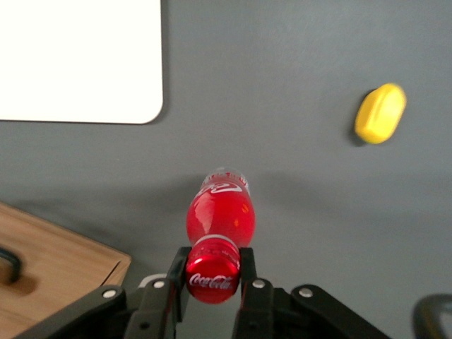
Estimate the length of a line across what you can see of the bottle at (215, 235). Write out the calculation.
True span ≈ 4.5 cm
Endpoints: (187, 235), (252, 236)
Span in the image = √((252 - 187)² + (236 - 235)²) = 65 px
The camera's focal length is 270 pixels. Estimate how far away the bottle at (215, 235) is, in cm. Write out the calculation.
Distance = focal length × true span / span in the image = 270 × 4.5 / 65 = 18.7 cm
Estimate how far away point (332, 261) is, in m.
0.456
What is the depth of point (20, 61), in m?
0.376
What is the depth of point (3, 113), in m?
0.391
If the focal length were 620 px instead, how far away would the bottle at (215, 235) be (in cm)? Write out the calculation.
Distance = focal length × true span / span in the image = 620 × 4.5 / 65 = 42.9 cm
